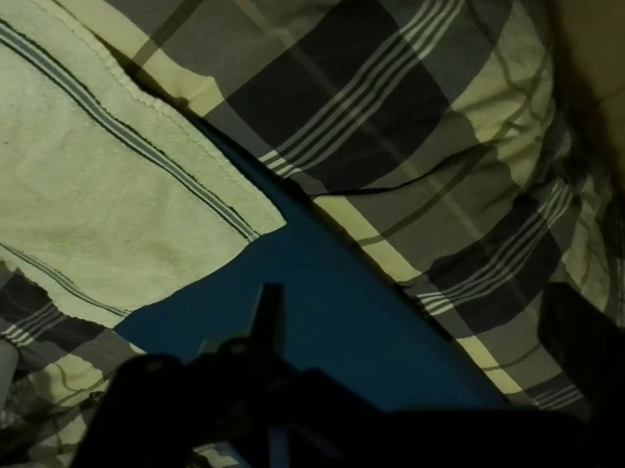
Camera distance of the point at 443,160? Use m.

approximately 0.435 m

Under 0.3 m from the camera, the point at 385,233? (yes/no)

no

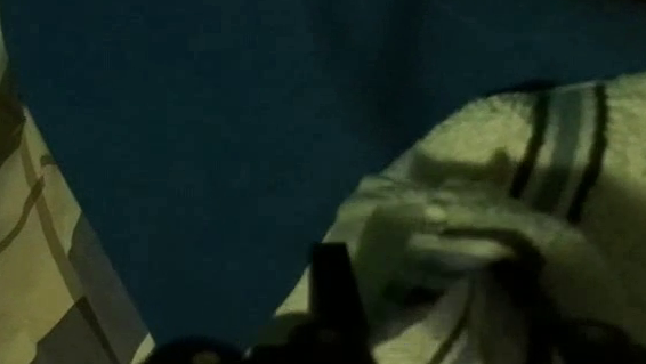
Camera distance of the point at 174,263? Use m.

approximately 0.312 m

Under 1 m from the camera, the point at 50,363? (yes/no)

yes

